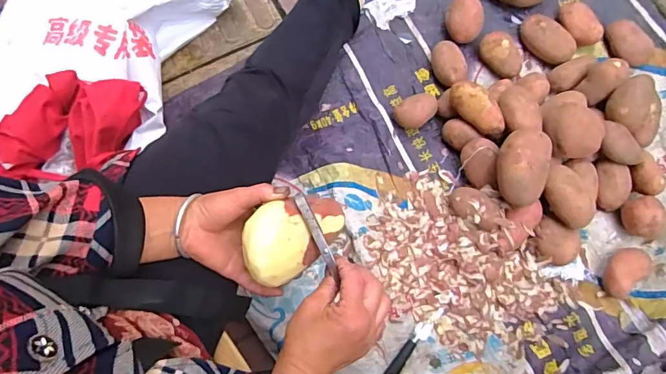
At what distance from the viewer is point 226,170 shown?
0.558 m

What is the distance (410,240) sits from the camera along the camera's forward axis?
0.803 meters

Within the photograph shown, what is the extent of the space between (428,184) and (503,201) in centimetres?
13.3

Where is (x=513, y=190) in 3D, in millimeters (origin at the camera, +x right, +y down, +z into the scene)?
(296, 6, 742)

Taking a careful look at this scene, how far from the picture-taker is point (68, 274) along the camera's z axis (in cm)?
39.4

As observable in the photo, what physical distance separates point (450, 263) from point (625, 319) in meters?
0.303

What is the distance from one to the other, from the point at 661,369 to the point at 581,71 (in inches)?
20.66

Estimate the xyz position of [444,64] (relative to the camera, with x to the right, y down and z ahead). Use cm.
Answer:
(21.0, -23.2, 85.2)

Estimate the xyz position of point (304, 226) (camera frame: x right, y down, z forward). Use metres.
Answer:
(-0.029, 0.040, 0.463)

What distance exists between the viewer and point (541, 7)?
0.909 metres

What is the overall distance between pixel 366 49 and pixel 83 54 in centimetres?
54.1

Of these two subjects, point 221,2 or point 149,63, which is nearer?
point 149,63

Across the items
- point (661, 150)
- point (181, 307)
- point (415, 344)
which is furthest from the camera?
point (661, 150)

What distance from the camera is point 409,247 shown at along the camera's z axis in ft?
2.617

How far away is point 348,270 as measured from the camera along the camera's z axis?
45.1 centimetres

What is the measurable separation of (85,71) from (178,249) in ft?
1.864

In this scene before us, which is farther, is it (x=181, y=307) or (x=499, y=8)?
(x=499, y=8)

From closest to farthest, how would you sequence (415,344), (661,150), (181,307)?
(181,307)
(415,344)
(661,150)

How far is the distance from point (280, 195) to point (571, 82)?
2.134 feet

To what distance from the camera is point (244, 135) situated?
23.03 inches

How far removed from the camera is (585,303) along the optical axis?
778mm

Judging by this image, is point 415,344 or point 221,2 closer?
point 415,344

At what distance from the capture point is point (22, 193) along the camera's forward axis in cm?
39.0
